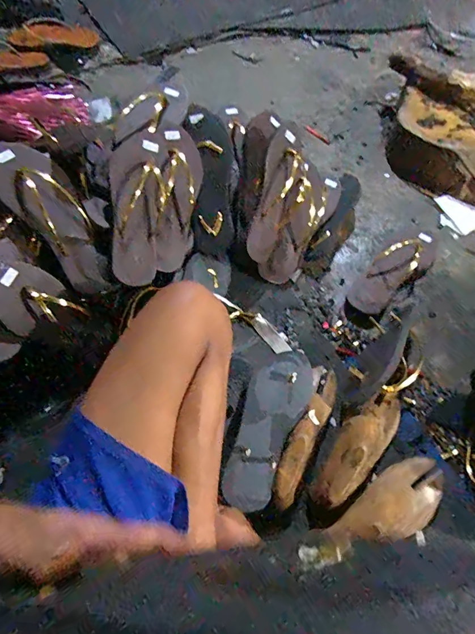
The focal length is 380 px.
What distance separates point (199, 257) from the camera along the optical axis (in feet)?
2.218

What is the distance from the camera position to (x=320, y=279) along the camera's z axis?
0.765 meters

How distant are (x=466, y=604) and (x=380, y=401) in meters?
0.280

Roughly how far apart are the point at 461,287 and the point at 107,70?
106.2 centimetres

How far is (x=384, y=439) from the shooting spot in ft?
1.880

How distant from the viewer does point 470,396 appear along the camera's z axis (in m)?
0.598

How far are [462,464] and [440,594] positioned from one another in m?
0.178

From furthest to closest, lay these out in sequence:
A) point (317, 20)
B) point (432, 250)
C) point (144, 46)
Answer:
1. point (317, 20)
2. point (144, 46)
3. point (432, 250)

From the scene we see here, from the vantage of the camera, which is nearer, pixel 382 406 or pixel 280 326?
pixel 382 406

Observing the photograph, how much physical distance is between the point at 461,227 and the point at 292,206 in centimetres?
39.1

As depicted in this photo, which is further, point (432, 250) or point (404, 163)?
point (404, 163)

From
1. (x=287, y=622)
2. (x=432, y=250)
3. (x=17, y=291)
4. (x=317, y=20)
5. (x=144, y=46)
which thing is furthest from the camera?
(x=317, y=20)

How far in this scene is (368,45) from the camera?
47.84 inches

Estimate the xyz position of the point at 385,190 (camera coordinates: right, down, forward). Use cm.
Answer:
(33.3, -28.6, 86.5)

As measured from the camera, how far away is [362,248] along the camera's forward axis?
803 millimetres

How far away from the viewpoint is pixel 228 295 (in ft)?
2.352

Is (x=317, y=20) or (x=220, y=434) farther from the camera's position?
(x=317, y=20)

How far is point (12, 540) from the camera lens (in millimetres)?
273

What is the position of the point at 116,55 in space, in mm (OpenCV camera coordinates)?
(-327, -707, 1036)

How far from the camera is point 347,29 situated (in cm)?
122.7

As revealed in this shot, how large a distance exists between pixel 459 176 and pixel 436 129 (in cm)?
13.8

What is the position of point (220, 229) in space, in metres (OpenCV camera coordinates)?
(-0.030, -0.156, 0.682)

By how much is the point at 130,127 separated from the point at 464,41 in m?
1.141
